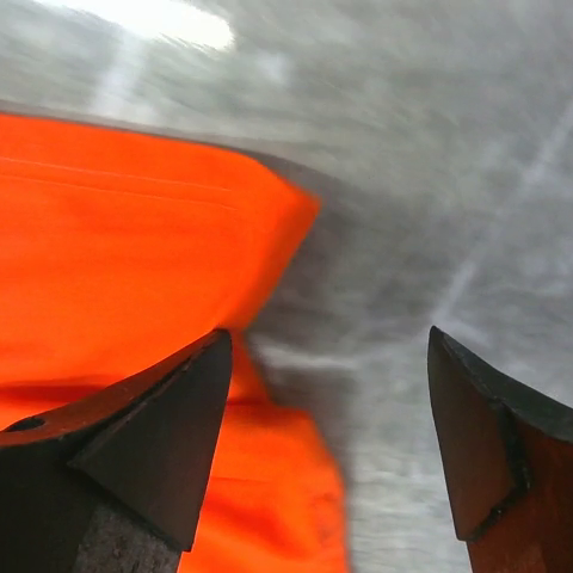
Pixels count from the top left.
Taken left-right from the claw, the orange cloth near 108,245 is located 2.7 inches to the left.
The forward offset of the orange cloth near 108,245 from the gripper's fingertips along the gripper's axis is 0.9 inches.
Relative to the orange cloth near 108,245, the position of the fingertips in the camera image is lower.
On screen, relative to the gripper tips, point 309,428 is lower.
